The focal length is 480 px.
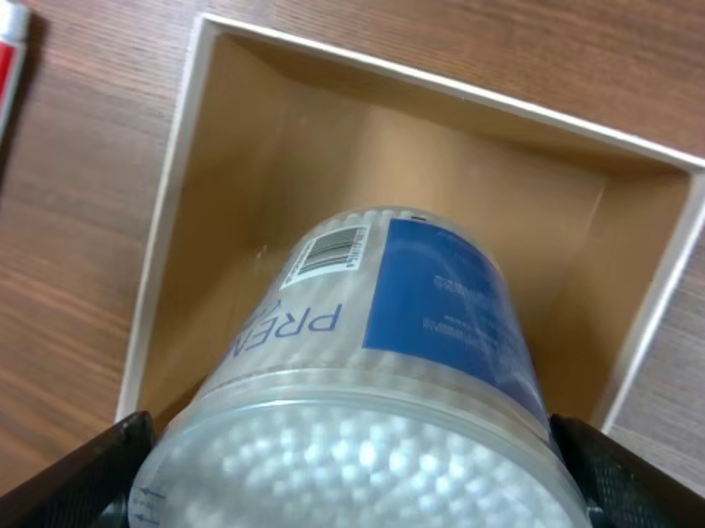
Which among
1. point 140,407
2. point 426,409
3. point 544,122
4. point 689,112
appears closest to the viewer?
point 426,409

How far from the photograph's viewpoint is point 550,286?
0.260m

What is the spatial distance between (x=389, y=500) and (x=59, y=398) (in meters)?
0.347

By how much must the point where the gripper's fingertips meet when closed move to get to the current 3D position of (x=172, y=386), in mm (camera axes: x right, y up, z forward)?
(-90, -25, 138)

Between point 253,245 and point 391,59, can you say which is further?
point 253,245

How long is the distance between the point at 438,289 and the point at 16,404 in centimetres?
37.2

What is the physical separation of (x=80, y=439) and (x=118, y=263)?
13.4cm

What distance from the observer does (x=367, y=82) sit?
0.205 m

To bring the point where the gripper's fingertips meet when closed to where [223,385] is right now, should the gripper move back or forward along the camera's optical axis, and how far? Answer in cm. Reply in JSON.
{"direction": "back", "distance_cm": 2.4}

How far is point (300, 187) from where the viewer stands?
10.86 inches

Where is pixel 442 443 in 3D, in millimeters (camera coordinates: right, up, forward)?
(12, -23, 62)

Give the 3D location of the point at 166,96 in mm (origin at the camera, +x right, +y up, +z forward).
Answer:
(-110, 100, 283)

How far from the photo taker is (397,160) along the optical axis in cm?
26.3

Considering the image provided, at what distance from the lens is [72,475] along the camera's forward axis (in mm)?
67

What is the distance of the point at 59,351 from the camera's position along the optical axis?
1.075 feet

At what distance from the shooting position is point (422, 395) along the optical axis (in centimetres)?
6.3

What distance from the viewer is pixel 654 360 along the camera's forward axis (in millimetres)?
257

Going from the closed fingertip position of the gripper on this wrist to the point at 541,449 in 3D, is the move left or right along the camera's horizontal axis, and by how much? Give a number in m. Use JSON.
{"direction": "right", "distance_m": 0.024}

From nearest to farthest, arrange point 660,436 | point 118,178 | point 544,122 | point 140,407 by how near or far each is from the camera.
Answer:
point 544,122 → point 140,407 → point 660,436 → point 118,178

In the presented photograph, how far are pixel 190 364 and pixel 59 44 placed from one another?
21.1cm

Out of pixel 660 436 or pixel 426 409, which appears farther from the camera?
pixel 660 436

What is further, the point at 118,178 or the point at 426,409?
the point at 118,178

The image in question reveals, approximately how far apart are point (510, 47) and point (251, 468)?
0.811 ft

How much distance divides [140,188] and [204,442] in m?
0.264

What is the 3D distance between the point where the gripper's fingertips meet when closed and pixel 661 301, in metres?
0.131

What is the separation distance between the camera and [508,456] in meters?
0.062

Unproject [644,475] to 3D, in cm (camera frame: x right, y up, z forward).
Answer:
(4.2, -3.0, 6.7)
